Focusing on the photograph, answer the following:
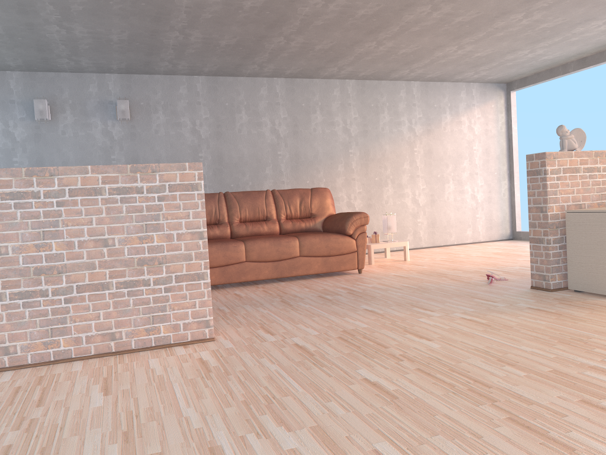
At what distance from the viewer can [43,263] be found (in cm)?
280

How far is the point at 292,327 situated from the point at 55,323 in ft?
4.47

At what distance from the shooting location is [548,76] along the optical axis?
747cm

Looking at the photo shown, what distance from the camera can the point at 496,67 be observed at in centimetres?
714

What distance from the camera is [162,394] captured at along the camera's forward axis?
2.26 meters

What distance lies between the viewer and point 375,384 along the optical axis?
222cm

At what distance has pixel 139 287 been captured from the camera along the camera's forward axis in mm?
2968

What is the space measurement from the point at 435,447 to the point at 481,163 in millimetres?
7125

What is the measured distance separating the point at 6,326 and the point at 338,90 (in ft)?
18.2

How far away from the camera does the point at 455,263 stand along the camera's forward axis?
5906mm

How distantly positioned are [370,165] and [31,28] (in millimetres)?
4507

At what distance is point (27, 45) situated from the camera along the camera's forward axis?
5096 mm

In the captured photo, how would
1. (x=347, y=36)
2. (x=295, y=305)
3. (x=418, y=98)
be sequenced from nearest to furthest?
1. (x=295, y=305)
2. (x=347, y=36)
3. (x=418, y=98)

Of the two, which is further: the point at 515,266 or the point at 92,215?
the point at 515,266

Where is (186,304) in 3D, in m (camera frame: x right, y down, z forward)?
(-0.68, 0.45, 3.06)

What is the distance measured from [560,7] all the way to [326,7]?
225 centimetres

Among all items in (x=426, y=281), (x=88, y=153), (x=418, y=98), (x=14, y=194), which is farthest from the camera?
(x=418, y=98)

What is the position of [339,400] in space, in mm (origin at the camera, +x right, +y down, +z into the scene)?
(144, 681, 2070)

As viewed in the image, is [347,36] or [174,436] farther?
[347,36]

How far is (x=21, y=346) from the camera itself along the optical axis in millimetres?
2771

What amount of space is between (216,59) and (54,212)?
3668 millimetres

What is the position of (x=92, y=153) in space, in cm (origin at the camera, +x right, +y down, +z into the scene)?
(-251, -88, 625)
